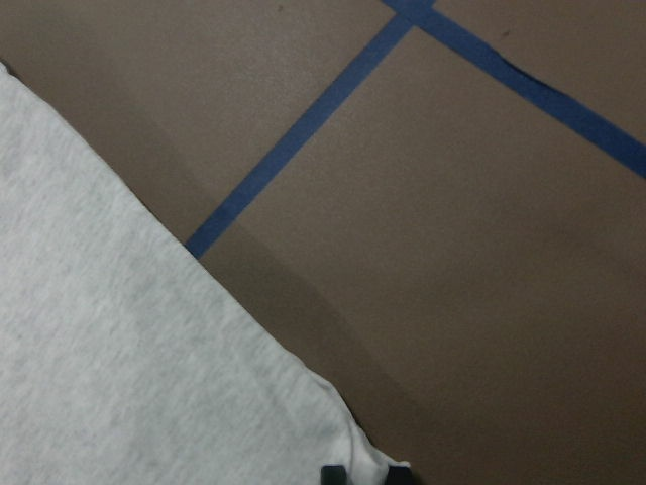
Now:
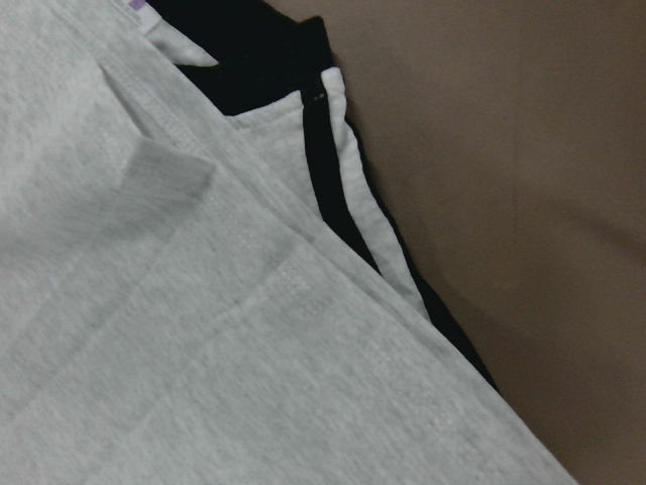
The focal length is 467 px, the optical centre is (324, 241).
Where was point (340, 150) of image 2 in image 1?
out of view
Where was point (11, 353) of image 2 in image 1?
out of view
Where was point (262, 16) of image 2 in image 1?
out of view
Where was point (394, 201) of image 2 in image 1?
out of view
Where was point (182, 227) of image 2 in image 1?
out of view
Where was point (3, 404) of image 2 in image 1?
out of view
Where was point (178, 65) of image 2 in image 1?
out of view
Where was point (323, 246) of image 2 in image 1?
out of view
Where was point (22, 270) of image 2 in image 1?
out of view
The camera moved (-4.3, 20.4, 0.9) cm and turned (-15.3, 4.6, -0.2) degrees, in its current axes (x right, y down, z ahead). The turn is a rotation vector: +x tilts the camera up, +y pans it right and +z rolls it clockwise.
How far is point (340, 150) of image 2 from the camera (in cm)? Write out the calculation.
In image 1: out of view, so can't triangulate
Depth: about 18.1 cm
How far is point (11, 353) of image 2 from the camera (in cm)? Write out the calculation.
In image 1: out of view, so can't triangulate
Depth: about 21.1 cm
